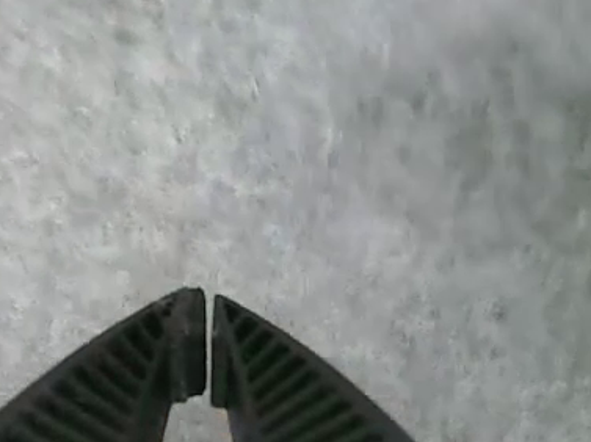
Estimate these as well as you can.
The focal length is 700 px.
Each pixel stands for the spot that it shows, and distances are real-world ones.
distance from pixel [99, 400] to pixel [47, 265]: 4.9 inches
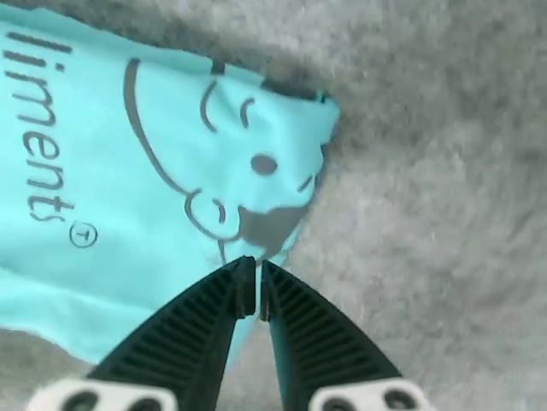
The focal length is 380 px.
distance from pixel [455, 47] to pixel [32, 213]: 7.7 inches
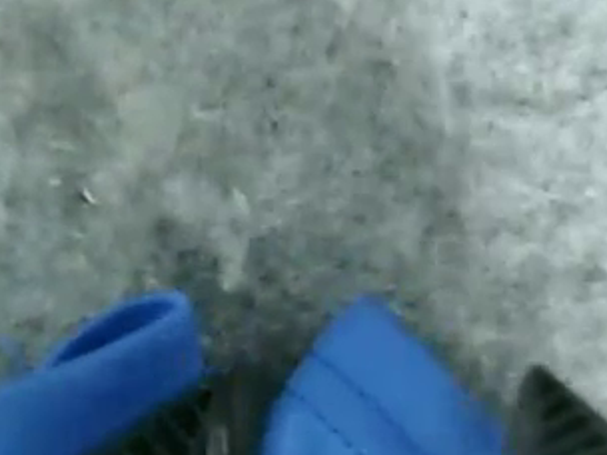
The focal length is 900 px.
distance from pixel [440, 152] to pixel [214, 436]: 2.0 inches
